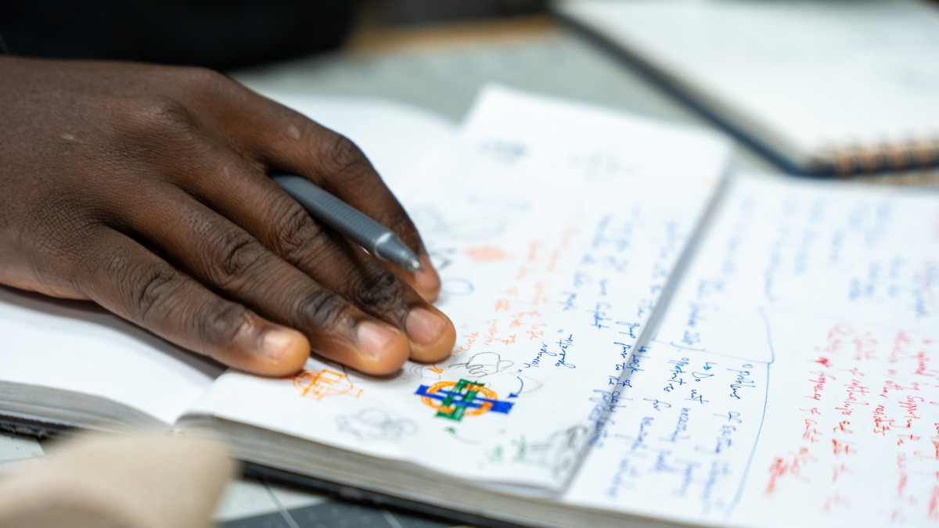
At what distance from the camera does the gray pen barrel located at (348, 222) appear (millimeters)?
Looks like 357 millimeters.
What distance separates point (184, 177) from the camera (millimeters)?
366 millimeters or so.
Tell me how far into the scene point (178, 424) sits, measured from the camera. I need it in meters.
Somewhere near 0.317 meters.
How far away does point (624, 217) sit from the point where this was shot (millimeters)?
It's about 460 millimeters away.
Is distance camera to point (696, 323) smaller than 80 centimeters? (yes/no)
yes
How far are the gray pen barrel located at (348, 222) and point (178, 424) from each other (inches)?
About 3.5 inches.
